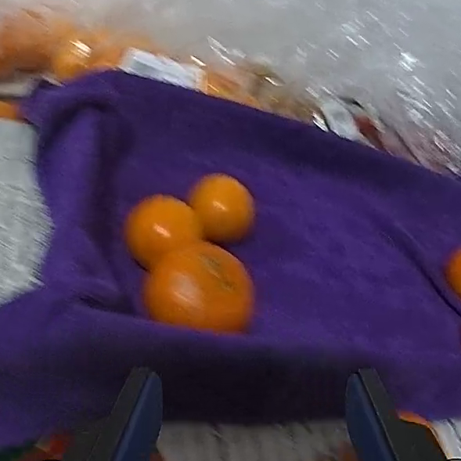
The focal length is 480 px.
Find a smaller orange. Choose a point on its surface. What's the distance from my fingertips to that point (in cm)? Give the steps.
Where the fingertips would meet: pixel (254, 381), depth ≈ 13.1 cm
Smaller orange: pixel (221, 199), depth ≈ 22.9 cm
Forward = object depth - fingertip depth = 22.9 - 13.1 = 9.8 cm
Right of the fingertips ≈ -1.6 cm
Down from the fingertips ≈ -6.2 cm
Total distance = sqrt(forward^2 + right^2 + down^2) = sqrt(9.8^2 + (-1.6)^2 + (-6.2)^2) = 11.7 cm
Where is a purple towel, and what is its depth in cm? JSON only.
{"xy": [351, 242], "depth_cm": 30.2}
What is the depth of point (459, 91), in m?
0.416
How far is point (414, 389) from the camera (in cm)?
19.1
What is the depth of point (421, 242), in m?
0.345
